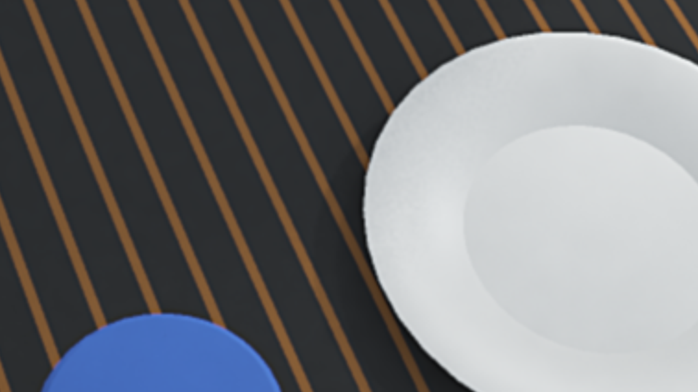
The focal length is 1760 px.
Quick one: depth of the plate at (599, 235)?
677 millimetres.
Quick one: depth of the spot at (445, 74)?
698 millimetres.
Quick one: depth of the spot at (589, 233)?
677 millimetres.
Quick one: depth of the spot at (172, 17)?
718 millimetres.
